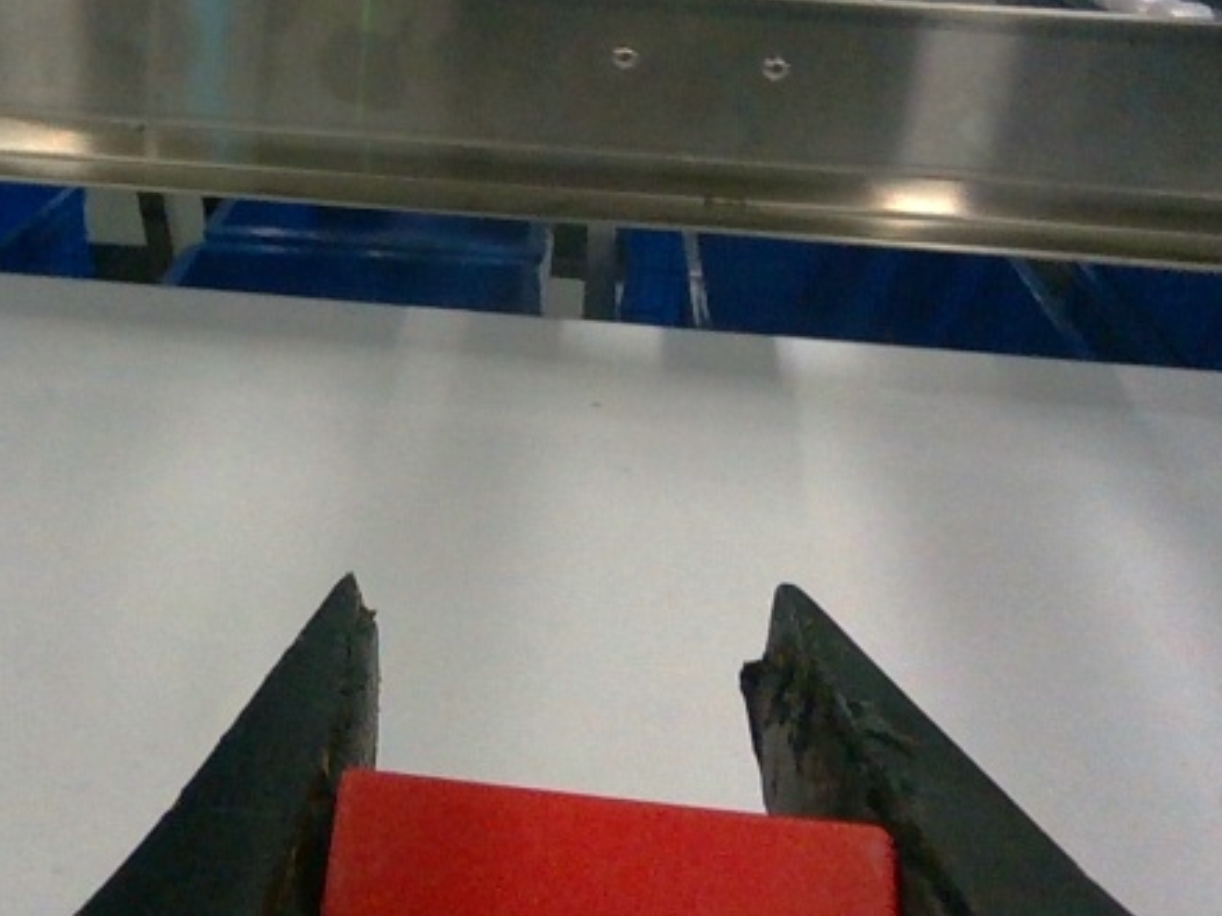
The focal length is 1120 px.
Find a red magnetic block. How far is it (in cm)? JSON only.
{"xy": [474, 897], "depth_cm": 6.5}
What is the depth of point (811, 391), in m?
0.513
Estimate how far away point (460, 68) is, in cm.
43.1
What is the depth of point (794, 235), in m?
0.460
